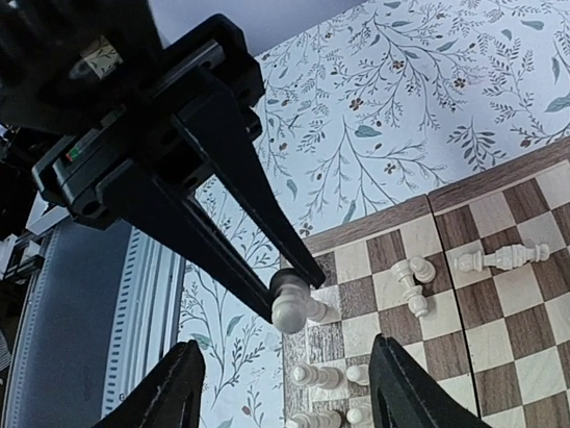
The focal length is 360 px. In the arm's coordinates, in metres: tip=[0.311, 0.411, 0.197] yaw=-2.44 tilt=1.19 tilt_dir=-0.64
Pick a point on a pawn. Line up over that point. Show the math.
Pawn: pixel (357, 375)
Spot straight below the gripper: (413, 384)
Error right in the picture: about -0.026 m
Error up in the picture: about 0.009 m
Picture right, in the arm's axes = (cos(yaw), sin(yaw)) = (cos(-2.44), sin(-2.44)) = (-0.764, -0.645)
Picture up, in the arm's axes = (-sin(yaw), cos(yaw)) = (0.645, -0.764)
Move = error right * picture right + error up * picture up = -0.026 * (-0.764, -0.645) + 0.009 * (0.645, -0.764) = (0.026, 0.010) m
Goal = tip + move = (0.311, 0.411) + (0.026, 0.010) = (0.337, 0.421) m
Length of the move = sqrt(0.026^2 + 0.010^2) = 0.028 m
Lined up to begin with (within 0.02 m)? 0.028 >= 0.02, so no
